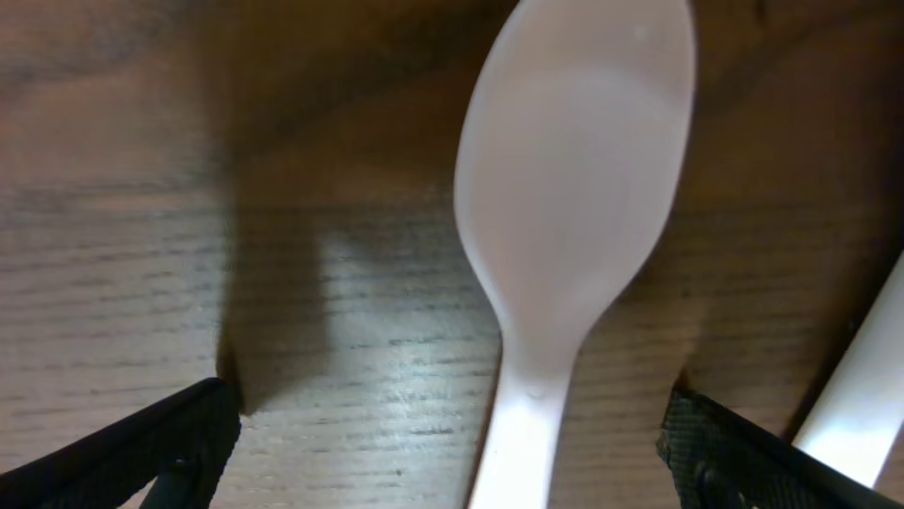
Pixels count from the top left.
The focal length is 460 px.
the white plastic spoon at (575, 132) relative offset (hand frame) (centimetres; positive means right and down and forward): +1.9, -5.9, -0.2
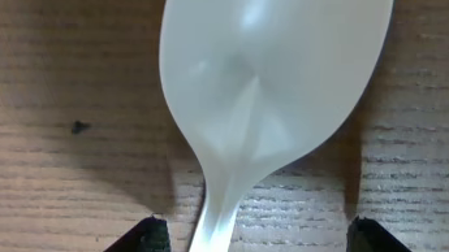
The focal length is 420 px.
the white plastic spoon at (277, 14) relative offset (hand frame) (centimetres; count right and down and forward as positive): +0.6, -5.0, +0.9
